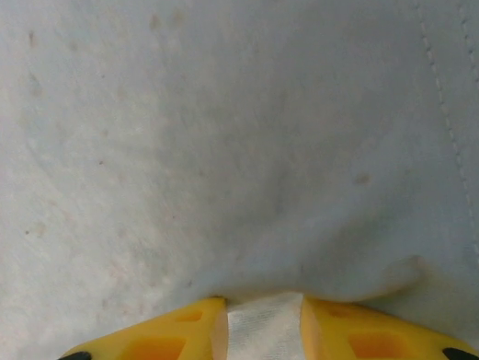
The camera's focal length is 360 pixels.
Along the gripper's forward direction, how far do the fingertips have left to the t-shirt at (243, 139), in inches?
0.4 in
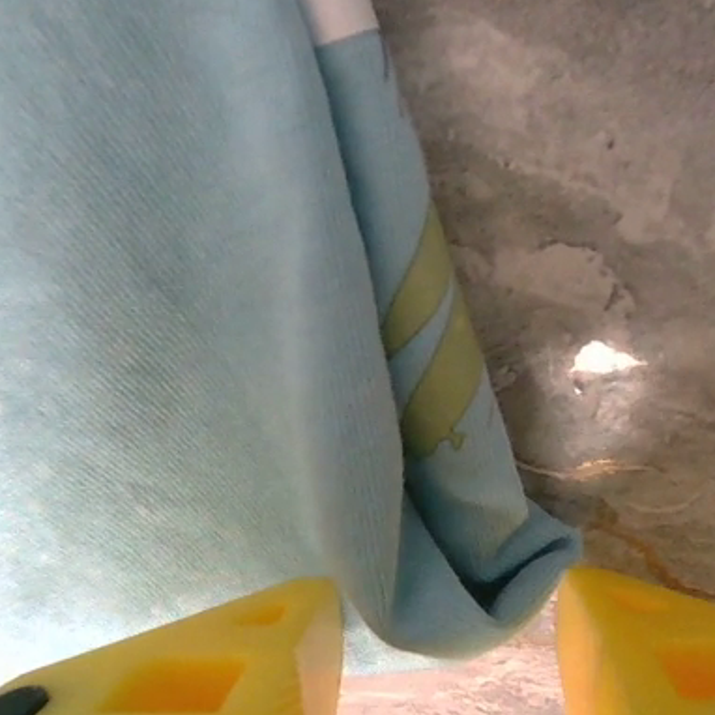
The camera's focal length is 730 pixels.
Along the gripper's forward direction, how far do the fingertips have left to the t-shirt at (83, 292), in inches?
0.4 in
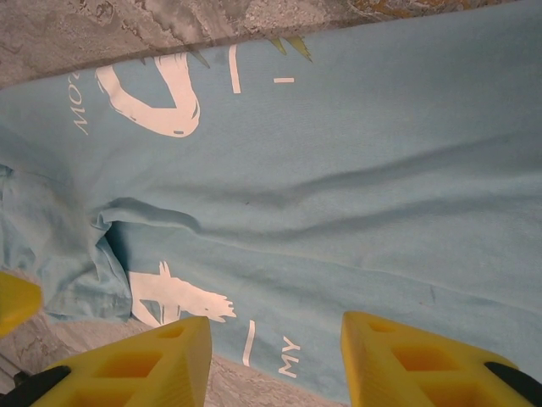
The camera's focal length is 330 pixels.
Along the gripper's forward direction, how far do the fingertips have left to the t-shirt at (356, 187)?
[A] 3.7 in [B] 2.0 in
A
